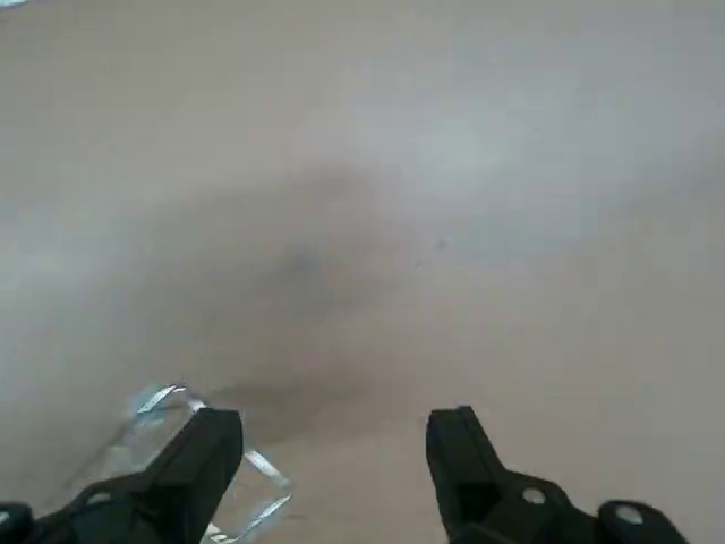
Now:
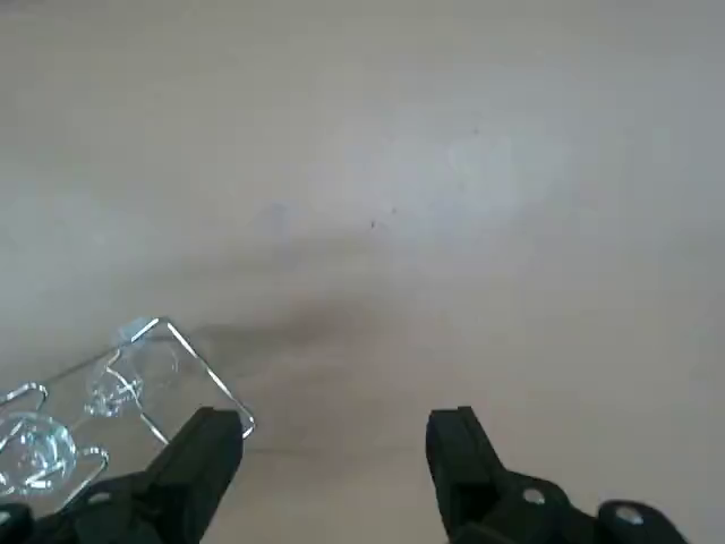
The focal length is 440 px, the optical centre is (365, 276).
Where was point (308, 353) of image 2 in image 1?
[344, 411]
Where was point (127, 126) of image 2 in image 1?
[109, 168]
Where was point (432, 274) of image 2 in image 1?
[482, 316]
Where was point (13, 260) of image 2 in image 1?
out of view
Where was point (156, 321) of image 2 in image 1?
[170, 389]
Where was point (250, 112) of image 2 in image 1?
[255, 141]
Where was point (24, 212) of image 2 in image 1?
[1, 277]
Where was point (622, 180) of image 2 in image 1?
[709, 191]
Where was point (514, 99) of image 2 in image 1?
[577, 101]
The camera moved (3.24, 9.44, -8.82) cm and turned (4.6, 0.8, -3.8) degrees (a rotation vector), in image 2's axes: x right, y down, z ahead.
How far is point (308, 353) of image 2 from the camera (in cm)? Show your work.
Match in image 1: (344, 411)
Lens distortion: small
With the camera's turn undone = (344, 411) rotated by (-4.6, -0.8, 3.8) degrees = (327, 449)
Parallax in y = 449 - 353 = 96 px
Pixels from centre = 449 - 276 = 173 px
Depth = (focal length * move down - pixels from centre * move ahead) / parallax = (440 * 9.44 - 173 * (-8.82)) / 96 = (4153.6 - (-1525.86)) / 96 = 5679.46 / 96 = 59.2 cm
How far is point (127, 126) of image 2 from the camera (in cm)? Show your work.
Match in image 1: (109, 168)
Lens distortion: small
With the camera's turn undone = (109, 168) rotated by (-4.6, -0.8, 3.8) degrees = (112, 187)
Parallax in y = 187 - 126 = 61 px
Pixels from centre = 187 - 276 = -89 px
Depth = (focal length * move down - pixels from centre * move ahead) / parallax = (440 * 9.44 - (-89) * (-8.82)) / 61 = (4153.6 - 784.98) / 61 = 3368.62 / 61 = 55.2 cm
